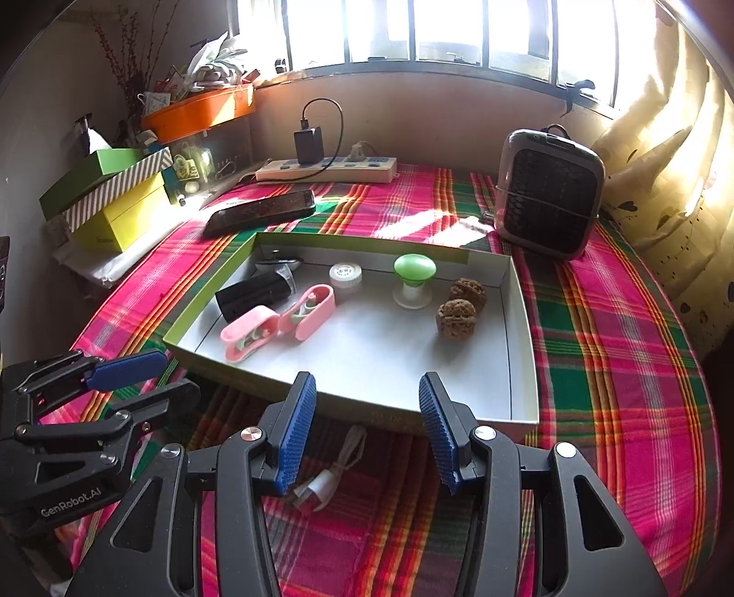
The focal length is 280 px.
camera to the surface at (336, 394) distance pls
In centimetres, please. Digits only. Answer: 13.4
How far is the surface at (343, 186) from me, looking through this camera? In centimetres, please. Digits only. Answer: 42.1
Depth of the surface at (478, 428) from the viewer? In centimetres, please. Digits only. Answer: 7.8
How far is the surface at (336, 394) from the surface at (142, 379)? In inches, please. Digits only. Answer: 5.0
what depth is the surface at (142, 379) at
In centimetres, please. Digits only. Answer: 13.3
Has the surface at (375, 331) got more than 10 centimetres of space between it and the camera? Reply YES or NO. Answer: YES
